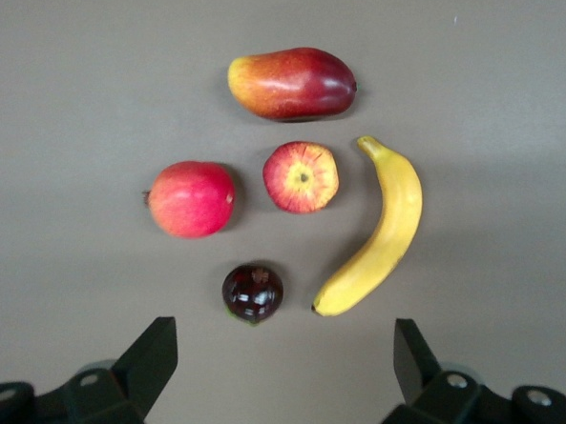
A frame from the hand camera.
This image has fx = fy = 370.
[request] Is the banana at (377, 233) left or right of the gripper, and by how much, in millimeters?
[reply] Right: 79mm
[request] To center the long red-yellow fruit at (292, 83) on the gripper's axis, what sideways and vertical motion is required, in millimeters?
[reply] Left: 4mm, then up: 151mm
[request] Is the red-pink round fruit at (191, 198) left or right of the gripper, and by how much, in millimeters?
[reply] Left: 95mm
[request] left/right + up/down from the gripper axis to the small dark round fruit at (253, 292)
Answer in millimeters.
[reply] Left: 43mm, then down: 45mm
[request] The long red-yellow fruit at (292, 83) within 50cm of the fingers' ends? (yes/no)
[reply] Yes
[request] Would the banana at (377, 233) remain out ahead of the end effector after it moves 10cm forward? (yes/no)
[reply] Yes
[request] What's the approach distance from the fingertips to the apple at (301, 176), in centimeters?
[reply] 17.5cm
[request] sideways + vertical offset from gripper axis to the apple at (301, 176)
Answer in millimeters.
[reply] Right: 3mm, then up: 68mm
